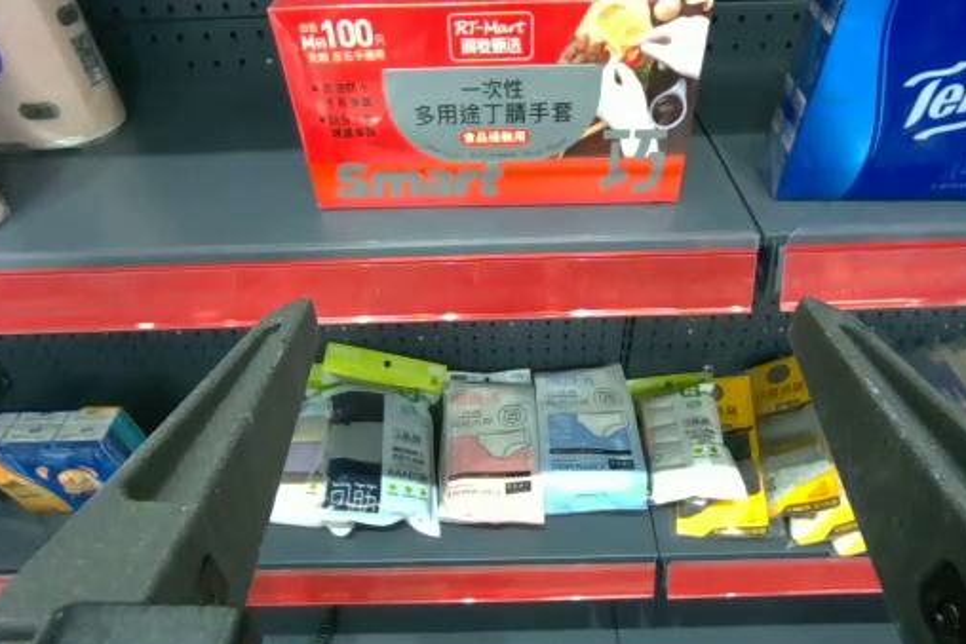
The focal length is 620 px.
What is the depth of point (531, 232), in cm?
38.8
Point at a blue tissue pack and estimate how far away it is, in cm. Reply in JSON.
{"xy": [942, 92], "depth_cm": 35.5}
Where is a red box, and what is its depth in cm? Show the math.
Position in the image: (485, 103)
Edges: (293, 103), (693, 103)
Size in pixels = 693 - 293 = 400 px
Physical size ≈ 23.7 cm
Distance = focal length * physical size / size in pixels = 620 * 23.7 / 400 = 36.7 cm
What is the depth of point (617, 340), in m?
0.84
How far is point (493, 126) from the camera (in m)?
0.37
